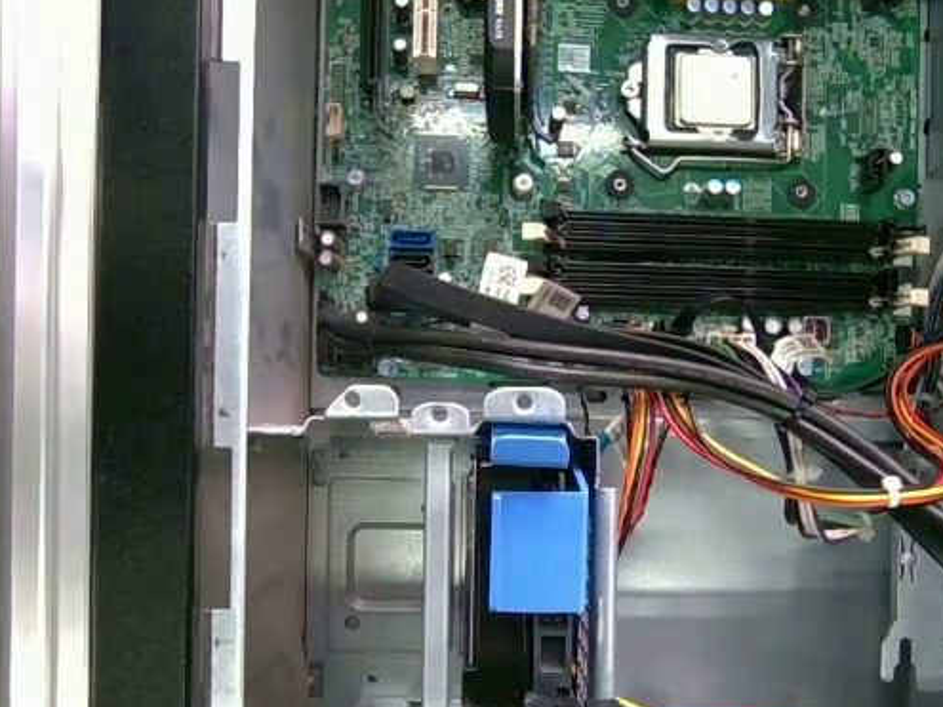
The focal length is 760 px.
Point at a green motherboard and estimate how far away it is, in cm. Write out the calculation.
Position in the image: (385, 132)
Edge pixels: (321, 137), (917, 137)
Span in the image = 917 - 321 = 596 px
Physical span ≈ 24.4 cm
Depth = focal length × physical span / span in the image = 760 × 24.4 / 596 = 31.1 cm
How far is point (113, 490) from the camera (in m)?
0.140
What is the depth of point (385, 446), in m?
0.311
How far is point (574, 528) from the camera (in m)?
0.160
